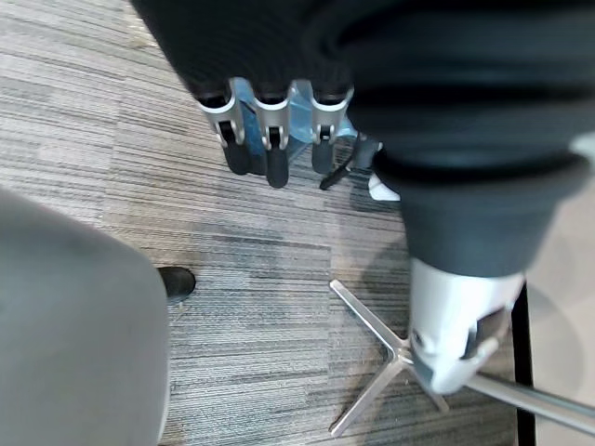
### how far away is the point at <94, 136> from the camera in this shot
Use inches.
20.2 in

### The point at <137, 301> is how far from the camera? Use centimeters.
15.5 cm

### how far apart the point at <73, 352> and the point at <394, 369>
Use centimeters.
63.6 cm

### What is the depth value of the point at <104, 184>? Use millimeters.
509 mm

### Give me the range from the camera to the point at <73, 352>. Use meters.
0.109 m

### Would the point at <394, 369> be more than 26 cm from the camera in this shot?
Yes

